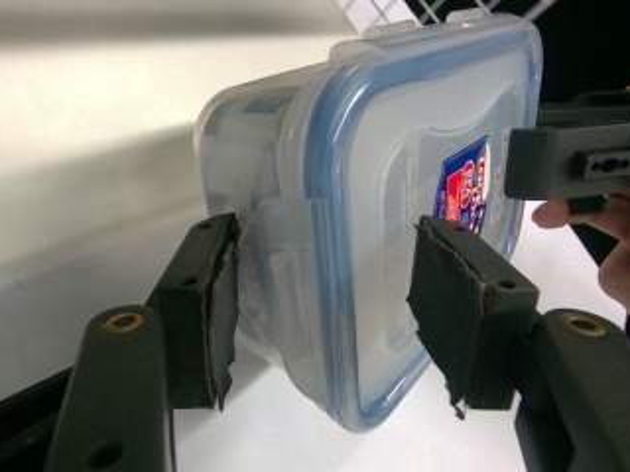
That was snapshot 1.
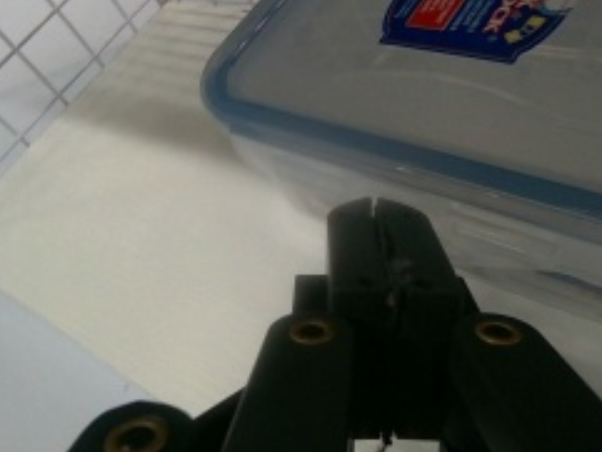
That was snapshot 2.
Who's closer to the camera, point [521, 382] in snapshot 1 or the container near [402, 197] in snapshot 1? Point [521, 382] in snapshot 1.
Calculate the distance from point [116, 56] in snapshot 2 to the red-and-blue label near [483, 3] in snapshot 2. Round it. Approximately 19 cm.
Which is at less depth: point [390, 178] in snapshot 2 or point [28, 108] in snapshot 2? Point [390, 178] in snapshot 2.
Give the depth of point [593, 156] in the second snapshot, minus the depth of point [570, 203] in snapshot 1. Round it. -13 cm.
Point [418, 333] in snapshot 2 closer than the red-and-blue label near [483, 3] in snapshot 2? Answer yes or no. Yes.
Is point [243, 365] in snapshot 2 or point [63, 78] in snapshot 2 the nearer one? Point [243, 365] in snapshot 2.
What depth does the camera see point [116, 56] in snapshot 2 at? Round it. Approximately 26 cm.
